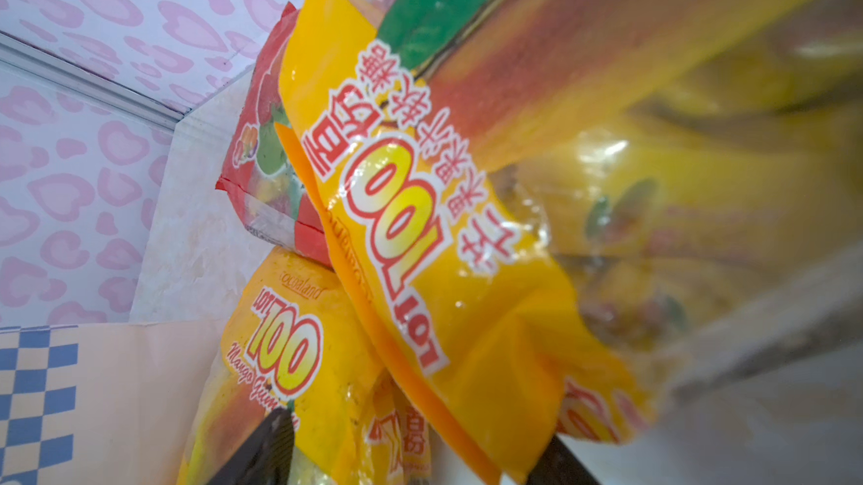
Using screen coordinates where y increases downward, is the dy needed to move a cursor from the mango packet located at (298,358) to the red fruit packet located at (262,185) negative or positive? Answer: Negative.
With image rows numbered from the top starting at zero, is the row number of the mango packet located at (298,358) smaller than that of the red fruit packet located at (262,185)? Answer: No.
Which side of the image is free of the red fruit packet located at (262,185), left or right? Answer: Right.
